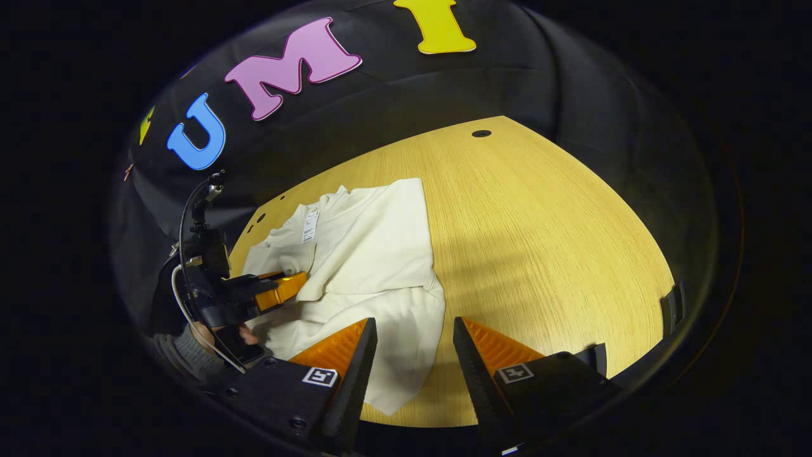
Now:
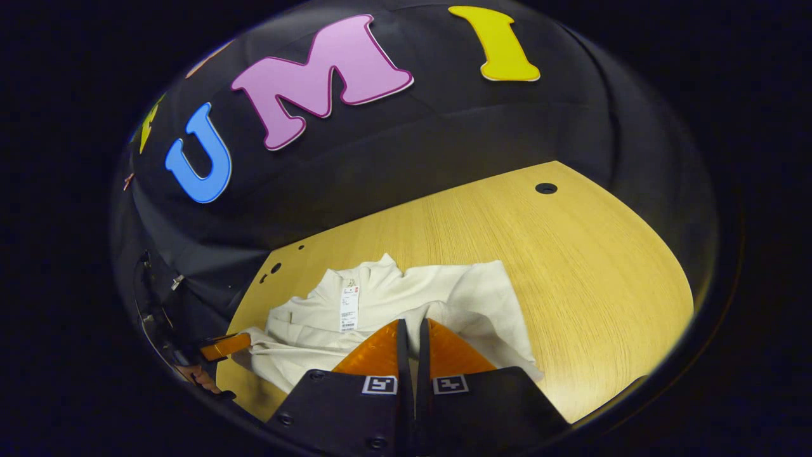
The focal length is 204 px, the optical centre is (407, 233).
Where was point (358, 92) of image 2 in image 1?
[321, 74]
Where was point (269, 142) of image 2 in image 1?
[255, 115]
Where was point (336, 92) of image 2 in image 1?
[304, 75]
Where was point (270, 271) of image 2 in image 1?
[256, 222]
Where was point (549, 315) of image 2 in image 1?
[450, 213]
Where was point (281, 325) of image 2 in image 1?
[257, 253]
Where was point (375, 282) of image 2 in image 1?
[331, 205]
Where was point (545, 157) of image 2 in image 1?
[491, 112]
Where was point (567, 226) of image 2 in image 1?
[487, 157]
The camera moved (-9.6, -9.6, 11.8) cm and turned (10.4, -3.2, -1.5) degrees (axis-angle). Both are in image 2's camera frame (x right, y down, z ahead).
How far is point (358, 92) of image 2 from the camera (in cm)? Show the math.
Match in image 1: (321, 74)
Lens distortion: too large to triangulate
Depth by eye ≈ 31.3 cm
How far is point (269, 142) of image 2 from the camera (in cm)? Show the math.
Match in image 1: (255, 115)
Lens distortion: too large to triangulate
Depth by eye ≈ 35.2 cm
